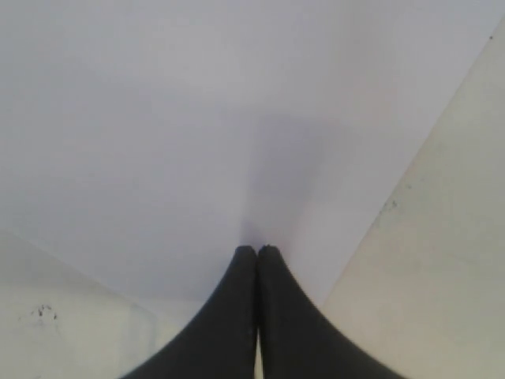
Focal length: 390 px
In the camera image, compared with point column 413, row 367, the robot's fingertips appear higher.
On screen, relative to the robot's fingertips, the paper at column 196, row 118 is higher.
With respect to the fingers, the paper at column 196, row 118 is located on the left.
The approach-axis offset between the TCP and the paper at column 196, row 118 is 23 mm.
